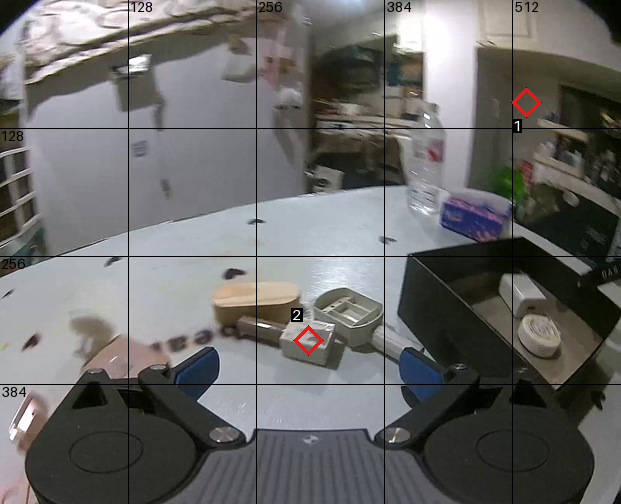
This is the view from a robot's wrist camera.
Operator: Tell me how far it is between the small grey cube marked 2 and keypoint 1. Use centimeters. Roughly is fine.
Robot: 224 cm
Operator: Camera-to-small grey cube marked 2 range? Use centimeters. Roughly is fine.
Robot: 23 cm
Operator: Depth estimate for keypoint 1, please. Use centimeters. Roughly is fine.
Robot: 127 cm
